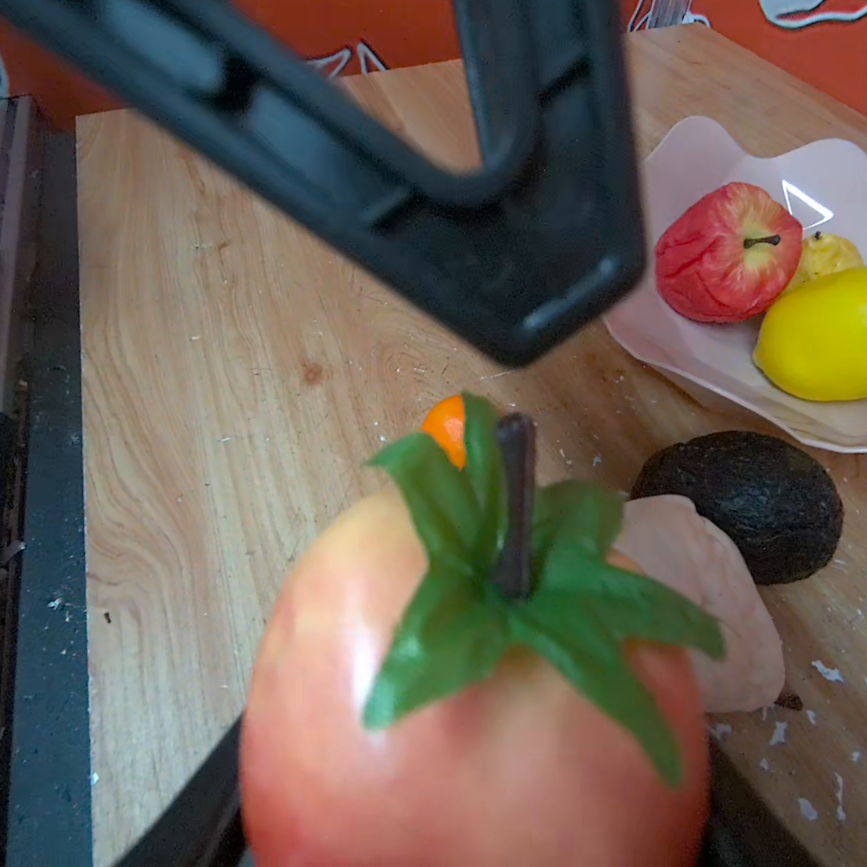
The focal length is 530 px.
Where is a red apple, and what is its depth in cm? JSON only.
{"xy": [729, 251], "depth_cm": 28.6}
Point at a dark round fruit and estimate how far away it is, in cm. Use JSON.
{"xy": [756, 483], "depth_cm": 20.8}
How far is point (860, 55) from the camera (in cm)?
53.8
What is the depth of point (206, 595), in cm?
22.5
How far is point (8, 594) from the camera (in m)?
0.230
